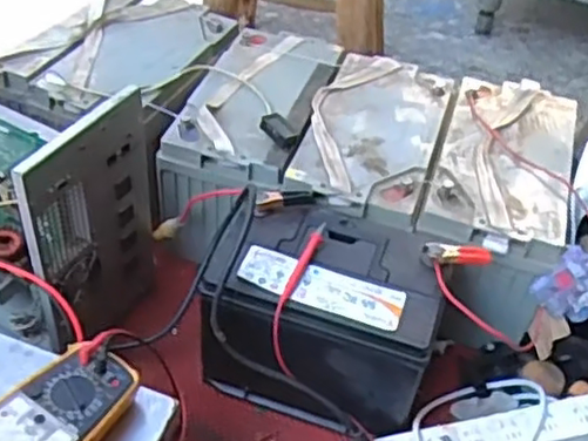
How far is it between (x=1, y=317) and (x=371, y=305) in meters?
0.482

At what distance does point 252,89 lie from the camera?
3.421ft

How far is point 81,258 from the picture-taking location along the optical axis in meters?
0.872

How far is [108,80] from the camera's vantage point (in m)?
1.037

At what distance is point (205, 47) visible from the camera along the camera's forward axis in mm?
1118

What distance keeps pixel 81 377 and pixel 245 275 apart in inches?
8.37

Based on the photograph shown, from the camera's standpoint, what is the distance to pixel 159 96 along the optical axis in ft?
3.353

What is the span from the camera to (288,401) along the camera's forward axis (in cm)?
92.9

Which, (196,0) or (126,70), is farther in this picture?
(196,0)

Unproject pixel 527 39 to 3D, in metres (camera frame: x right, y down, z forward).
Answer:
(0.495, -0.385, 1.647)

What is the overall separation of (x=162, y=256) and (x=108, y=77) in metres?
0.258

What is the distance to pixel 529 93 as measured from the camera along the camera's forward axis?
1.080 m

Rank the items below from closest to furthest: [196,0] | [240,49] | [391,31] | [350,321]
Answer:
[350,321] → [240,49] → [196,0] → [391,31]

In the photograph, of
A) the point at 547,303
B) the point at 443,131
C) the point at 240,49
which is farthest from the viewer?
the point at 240,49

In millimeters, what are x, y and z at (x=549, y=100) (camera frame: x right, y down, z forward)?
(354, -167, 1078)

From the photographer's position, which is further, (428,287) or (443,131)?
(443,131)

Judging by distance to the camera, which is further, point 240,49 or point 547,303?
point 240,49

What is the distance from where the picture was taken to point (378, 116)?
3.366 ft

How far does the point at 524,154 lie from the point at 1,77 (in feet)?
2.332

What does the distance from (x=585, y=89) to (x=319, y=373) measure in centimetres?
94.2

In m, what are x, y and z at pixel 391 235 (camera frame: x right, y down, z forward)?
(0.111, 0.017, 0.880)

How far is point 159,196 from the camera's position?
1020 mm

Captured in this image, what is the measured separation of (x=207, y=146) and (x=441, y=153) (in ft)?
0.976
